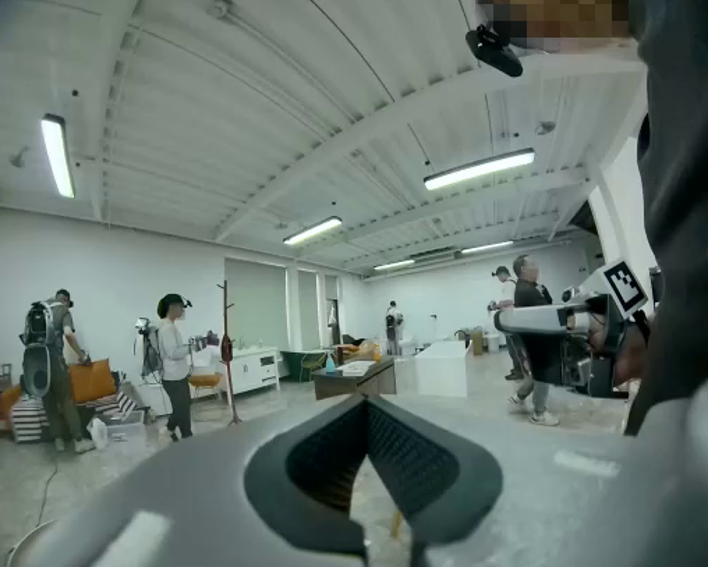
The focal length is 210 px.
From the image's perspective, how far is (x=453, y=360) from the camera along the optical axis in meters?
2.541

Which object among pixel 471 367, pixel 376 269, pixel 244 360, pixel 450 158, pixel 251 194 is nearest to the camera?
pixel 450 158

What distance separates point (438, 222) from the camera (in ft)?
12.589

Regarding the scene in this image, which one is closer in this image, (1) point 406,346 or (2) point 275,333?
(2) point 275,333

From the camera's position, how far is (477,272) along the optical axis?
16.069 feet

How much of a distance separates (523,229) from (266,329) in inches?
231.02

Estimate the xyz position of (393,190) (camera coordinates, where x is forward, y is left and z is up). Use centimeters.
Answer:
(273.1, -53.7, 129.1)

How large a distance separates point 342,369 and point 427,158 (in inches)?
93.73

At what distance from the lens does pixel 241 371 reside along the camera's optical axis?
296.9 cm

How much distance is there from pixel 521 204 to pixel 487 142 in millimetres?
1700

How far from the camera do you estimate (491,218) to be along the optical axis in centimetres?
361.0

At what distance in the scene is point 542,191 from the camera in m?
2.541

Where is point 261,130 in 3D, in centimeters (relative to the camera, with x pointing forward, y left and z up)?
(155.0, 81.9, 135.1)

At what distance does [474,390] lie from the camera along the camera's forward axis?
2.522 meters

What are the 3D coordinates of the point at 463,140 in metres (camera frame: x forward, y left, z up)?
(1.773, -1.102, 1.494)

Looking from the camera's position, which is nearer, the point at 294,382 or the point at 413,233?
the point at 294,382

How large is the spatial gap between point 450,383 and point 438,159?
9.357 ft

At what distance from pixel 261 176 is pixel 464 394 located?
374.1 cm

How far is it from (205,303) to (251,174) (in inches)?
89.77

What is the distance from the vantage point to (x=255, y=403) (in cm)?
276.9

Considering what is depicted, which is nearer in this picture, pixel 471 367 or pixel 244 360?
pixel 244 360

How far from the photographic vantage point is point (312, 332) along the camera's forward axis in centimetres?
522.7

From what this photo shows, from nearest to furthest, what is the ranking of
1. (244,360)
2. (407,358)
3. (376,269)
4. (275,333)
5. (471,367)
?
(244,360), (471,367), (275,333), (407,358), (376,269)
